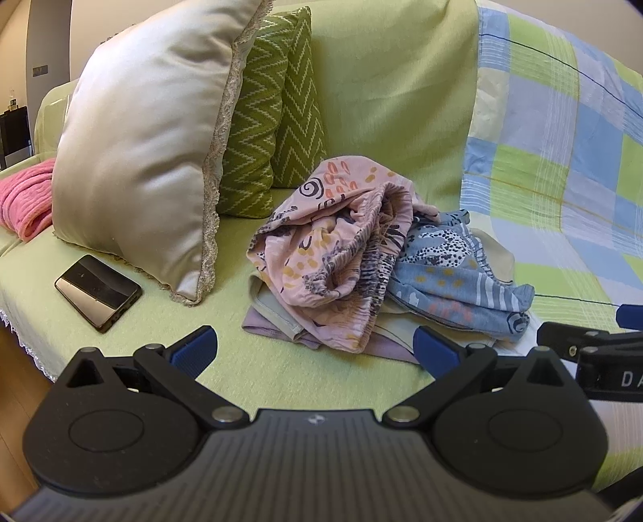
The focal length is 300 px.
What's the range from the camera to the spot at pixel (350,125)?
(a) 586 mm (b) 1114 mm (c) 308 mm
a
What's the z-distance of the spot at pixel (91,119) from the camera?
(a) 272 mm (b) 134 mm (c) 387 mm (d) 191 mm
a
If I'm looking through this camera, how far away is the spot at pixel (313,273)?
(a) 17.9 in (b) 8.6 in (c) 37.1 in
b
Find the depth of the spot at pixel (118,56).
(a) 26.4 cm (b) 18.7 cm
a
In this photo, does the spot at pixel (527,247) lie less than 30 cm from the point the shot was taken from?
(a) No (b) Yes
a
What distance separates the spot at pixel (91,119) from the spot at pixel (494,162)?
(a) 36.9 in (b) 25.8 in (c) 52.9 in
b
